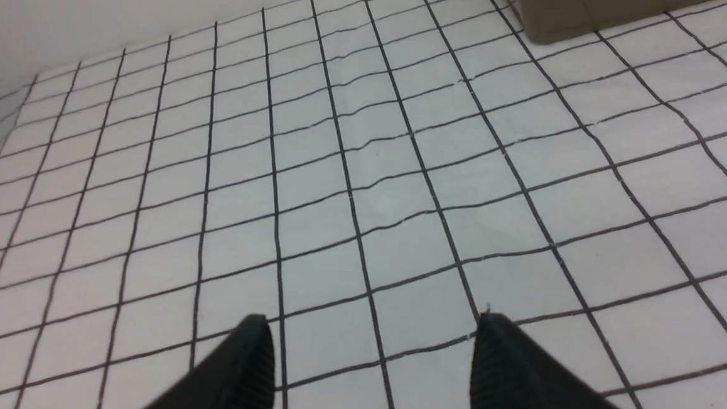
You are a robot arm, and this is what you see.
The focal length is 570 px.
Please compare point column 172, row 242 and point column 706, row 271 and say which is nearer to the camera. point column 706, row 271
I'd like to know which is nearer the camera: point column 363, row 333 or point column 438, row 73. point column 363, row 333
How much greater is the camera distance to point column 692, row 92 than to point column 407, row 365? about 80 mm
